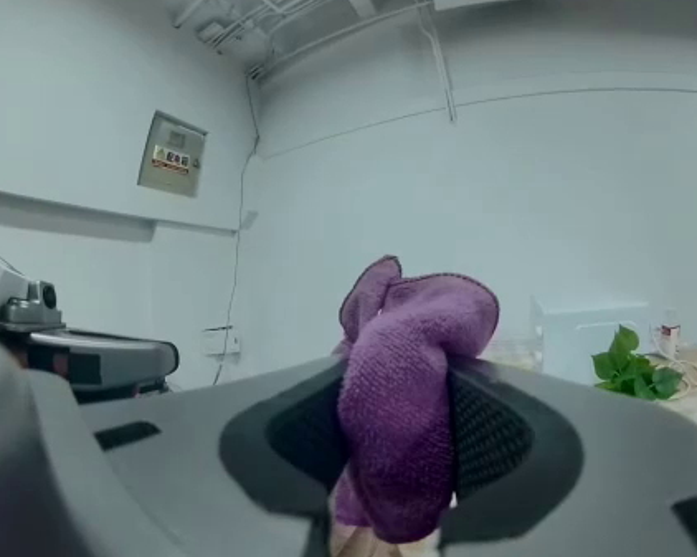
**Tell me which of the spot at pixel (268, 157) and the spot at pixel (384, 76) sits nearer to the lens. Format: JSON**
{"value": "spot at pixel (384, 76)"}

**Estimate how far from the lens the spot at pixel (241, 205) is. I need it in feet. Format: JSON**
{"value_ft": 7}

**how far is it the spot at pixel (578, 228) to the spot at pixel (384, 76)
I need it in feet. Format: JSON**
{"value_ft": 5}

**The spot at pixel (580, 159) closer than 1 ft to the lens? Format: JSON**
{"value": false}

